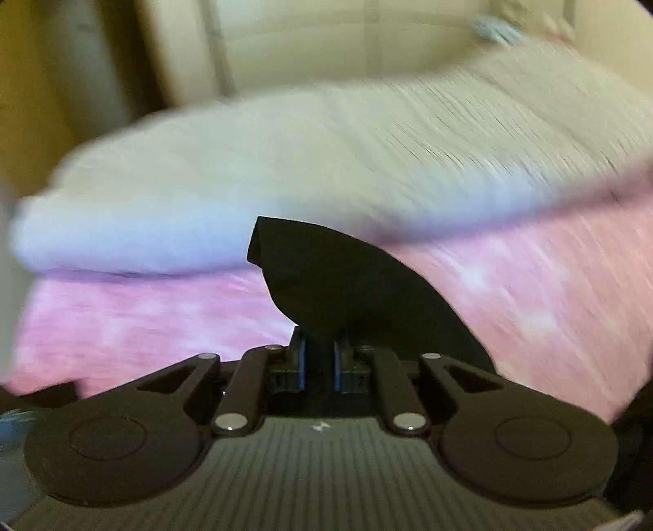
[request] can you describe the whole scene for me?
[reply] a black gripper at the bottom of the view is holding up a piece of black material. behind it is a soft pink mottled surface, with a thick, pale folded blanket lying across it. the background is blurry, with a cream padded-looking panel at the back and something yellowish-brown on the left.
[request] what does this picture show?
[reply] a black gripper holding a piece of dark material in front of a pink covered surface with a thick pale blanket on it.
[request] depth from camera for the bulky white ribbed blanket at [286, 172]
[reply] 535 millimeters
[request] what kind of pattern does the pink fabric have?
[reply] mottled pink and white patches
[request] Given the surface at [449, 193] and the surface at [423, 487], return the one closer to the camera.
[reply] the surface at [423, 487]
